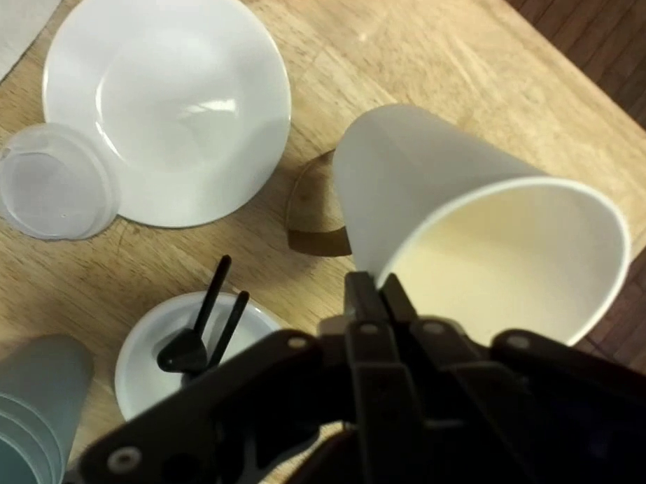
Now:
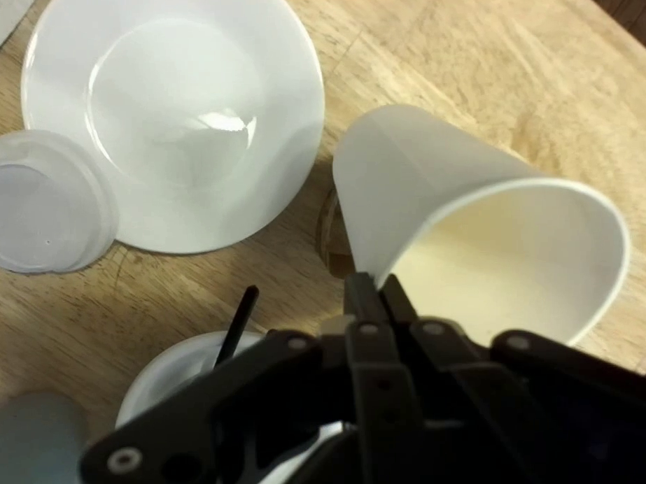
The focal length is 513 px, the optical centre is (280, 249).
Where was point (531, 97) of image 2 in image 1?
[469, 103]
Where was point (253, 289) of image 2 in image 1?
[227, 258]
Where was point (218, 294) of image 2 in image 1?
[202, 261]
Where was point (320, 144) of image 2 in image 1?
[288, 138]
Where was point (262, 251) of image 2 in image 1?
[239, 227]
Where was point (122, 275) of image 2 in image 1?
[123, 243]
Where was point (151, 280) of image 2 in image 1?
[147, 248]
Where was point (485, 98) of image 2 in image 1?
[430, 104]
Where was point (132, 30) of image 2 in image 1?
[133, 41]
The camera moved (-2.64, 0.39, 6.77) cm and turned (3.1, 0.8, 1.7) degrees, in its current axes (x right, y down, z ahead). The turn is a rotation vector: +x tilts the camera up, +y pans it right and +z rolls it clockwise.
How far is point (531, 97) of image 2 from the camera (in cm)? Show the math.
Match in image 1: (469, 103)
Lens distortion: small
Without the rotation = (469, 103) rotated by (-3.1, -0.8, -1.7) degrees = (454, 128)
Disparity in x = 454 - 531 = -77 px
Pixels from centre = 454 - 280 = 174 px
Depth = (focal length × move right - pixels from centre × move ahead) / disparity = (513 × (-2.64) - 174 × 6.77) / (-77) = (-1354.32 - 1177.98) / (-77) = -2532.3 / (-77) = 32.9 cm
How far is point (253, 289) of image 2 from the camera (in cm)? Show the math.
Match in image 1: (227, 258)
Lens distortion: small
Without the rotation = (227, 258) rotated by (-3.1, -0.8, -1.7) degrees = (220, 288)
Disparity in x = 220 - 253 = -33 px
Pixels from centre = 220 - 280 = -60 px
Depth = (focal length × move right - pixels from centre × move ahead) / disparity = (513 × (-2.64) - (-60) × 6.77) / (-33) = (-1354.32 - (-406.2)) / (-33) = -948.12 / (-33) = 28.7 cm
